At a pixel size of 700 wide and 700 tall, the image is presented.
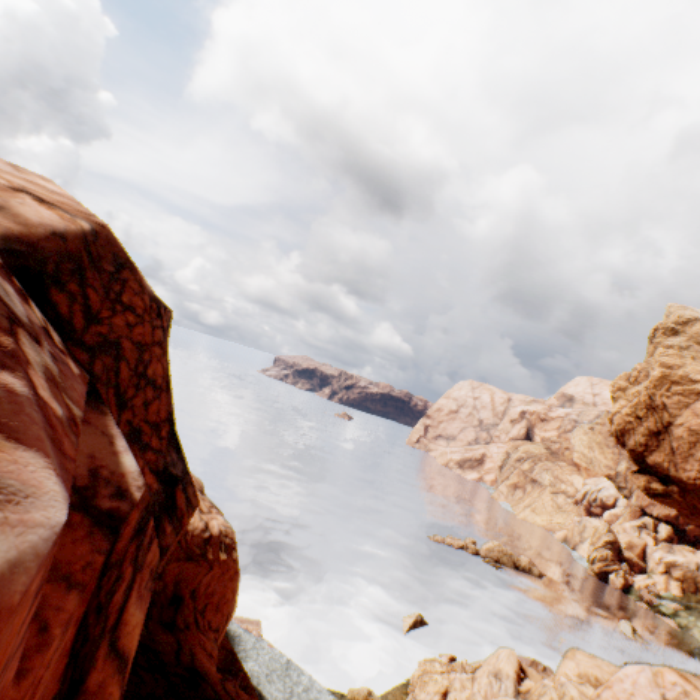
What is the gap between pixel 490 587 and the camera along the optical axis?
204ft

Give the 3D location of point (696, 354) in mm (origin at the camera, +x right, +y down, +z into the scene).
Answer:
(44328, 429, 60734)

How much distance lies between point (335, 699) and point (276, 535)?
1007 inches

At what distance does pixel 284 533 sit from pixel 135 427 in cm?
5630

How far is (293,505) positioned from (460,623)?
2826cm

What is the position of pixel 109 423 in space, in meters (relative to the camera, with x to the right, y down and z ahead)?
(-3.00, 0.90, 6.06)

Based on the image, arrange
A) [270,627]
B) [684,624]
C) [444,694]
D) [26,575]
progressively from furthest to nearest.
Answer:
[684,624] > [270,627] > [444,694] > [26,575]

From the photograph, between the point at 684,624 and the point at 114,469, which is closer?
the point at 114,469

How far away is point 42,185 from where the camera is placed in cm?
842

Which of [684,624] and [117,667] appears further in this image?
[684,624]

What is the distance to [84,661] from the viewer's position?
501 cm

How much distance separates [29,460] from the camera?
2.58 m

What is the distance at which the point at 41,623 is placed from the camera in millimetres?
3852

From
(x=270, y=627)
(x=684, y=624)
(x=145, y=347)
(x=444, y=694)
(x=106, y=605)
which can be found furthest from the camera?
(x=684, y=624)

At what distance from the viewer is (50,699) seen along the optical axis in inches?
175

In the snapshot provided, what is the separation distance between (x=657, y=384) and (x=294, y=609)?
45927mm

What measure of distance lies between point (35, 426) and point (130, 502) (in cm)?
282

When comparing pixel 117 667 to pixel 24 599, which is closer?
pixel 24 599

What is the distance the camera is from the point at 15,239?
20.1ft

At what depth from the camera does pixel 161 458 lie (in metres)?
7.74

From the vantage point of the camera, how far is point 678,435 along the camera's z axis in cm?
5179

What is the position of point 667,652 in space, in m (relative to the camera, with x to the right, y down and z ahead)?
(38.21, 36.21, 58.87)

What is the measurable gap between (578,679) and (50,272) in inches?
1551
